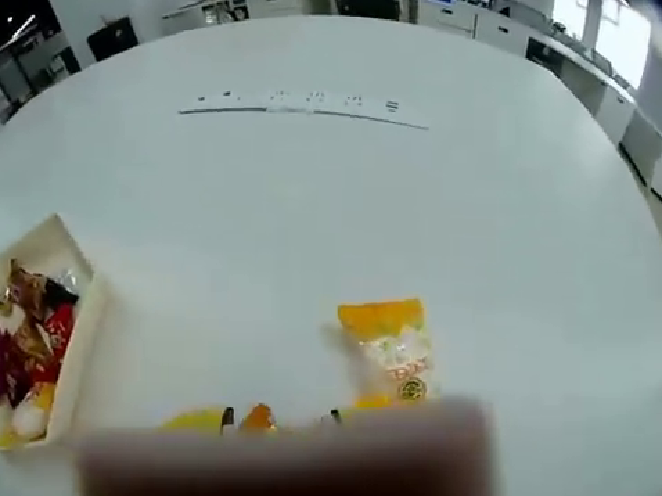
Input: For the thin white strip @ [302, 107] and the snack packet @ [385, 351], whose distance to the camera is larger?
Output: thin white strip
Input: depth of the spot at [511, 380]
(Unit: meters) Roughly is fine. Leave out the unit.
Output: 0.14
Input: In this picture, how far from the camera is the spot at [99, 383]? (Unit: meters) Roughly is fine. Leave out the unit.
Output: 0.13
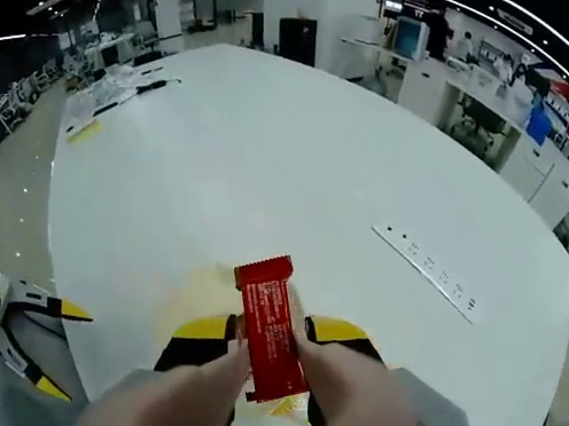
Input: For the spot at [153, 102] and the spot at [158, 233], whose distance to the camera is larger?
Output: spot at [153, 102]
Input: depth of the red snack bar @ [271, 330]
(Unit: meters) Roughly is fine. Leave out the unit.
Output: 0.12
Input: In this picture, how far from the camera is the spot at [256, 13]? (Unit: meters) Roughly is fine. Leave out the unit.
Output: 2.48
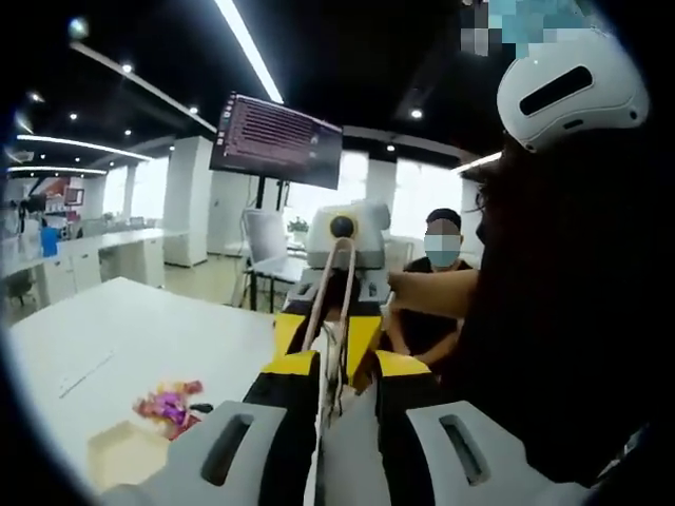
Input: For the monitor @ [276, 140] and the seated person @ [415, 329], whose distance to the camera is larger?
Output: seated person
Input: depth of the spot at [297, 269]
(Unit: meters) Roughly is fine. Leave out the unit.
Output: 0.97
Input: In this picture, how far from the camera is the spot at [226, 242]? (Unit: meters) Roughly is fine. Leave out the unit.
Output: 4.34
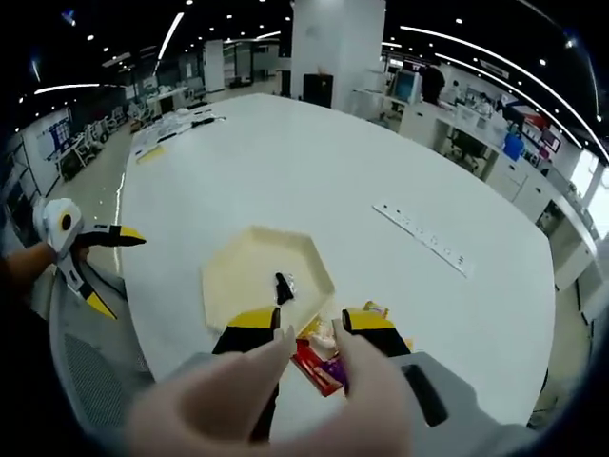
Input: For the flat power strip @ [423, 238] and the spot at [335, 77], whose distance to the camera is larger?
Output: spot at [335, 77]
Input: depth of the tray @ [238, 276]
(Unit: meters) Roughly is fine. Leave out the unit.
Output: 0.32
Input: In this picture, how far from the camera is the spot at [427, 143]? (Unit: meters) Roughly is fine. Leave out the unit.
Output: 1.79
